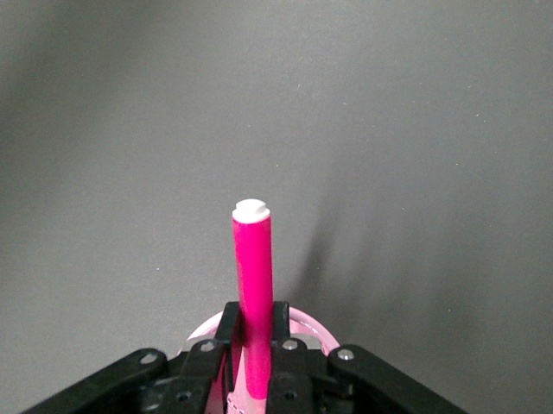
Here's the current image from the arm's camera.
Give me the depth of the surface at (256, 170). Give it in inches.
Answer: 11.0 inches
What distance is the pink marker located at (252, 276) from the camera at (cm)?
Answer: 13.8 centimetres
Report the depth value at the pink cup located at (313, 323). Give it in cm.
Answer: 17.1 centimetres
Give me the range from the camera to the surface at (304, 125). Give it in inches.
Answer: 11.4 inches
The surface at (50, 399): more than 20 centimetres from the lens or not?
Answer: nope
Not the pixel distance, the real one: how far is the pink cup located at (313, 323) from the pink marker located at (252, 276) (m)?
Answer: 0.053 metres
